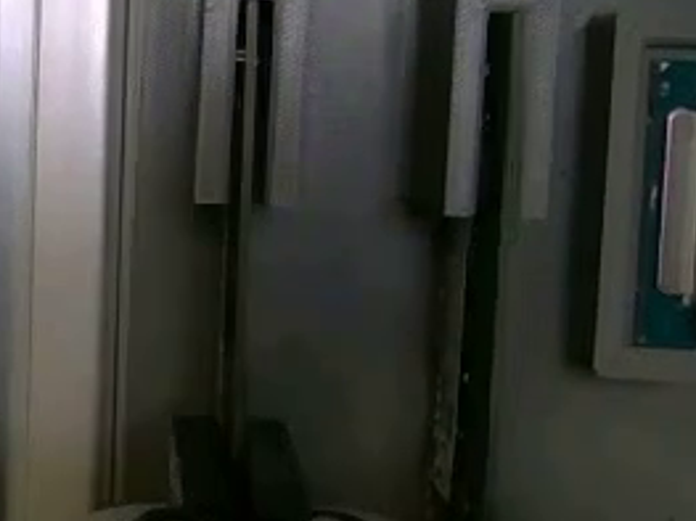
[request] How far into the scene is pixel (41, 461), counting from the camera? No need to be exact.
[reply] 0.18 m.
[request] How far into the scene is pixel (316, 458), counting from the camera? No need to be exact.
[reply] 0.18 m.
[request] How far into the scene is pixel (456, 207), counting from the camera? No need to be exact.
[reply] 0.15 m.
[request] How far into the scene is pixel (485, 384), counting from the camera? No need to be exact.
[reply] 0.17 m.
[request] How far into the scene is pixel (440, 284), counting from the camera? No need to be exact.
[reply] 0.18 m.
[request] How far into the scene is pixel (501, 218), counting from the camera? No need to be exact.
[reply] 0.15 m.
